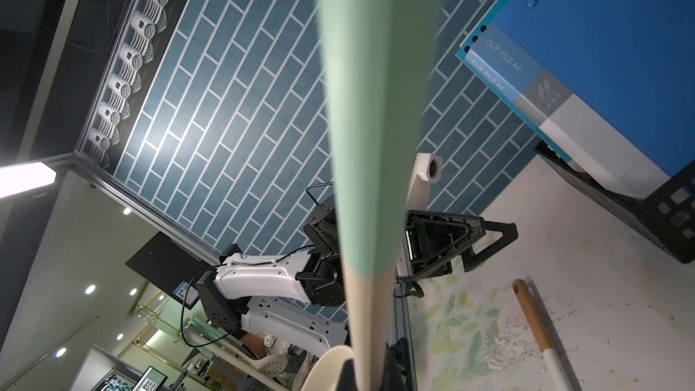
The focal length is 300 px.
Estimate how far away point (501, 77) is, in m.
0.37
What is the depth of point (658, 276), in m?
0.33
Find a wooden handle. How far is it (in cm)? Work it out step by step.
Position in the image: (536, 324)
Opposite edges: (516, 279), (547, 348)
Span in the image = √((547 − 516)² + (348 − 279)²) = 76 px
Physical span ≈ 10.6 cm
Depth = focal length × physical span ÷ span in the image = 300 × 10.6 ÷ 76 = 41.8 cm
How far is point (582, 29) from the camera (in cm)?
33.2
